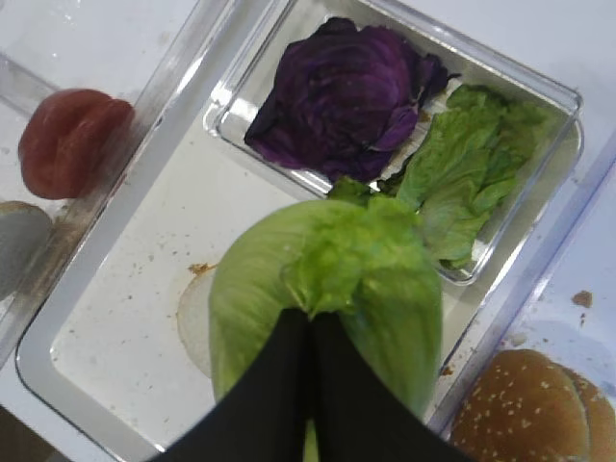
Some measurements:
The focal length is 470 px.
### How far into the scene is the surface at [293, 397], counting from the camera?
around 8.0 centimeters

### Give me the range from the camera to the surface at [141, 91].
around 36.8 centimeters

### Need depth of the surface at [464, 64] from the camera.
around 31.3 centimeters

### How far does the camera sit from the surface at [533, 433]?
around 23.0 centimeters

### Tell me the distance from the viewpoint to the surface at [158, 407].
around 34.7 centimeters

### Can you tell how far the surface at [492, 412] is from the camera?
around 25.3 centimeters

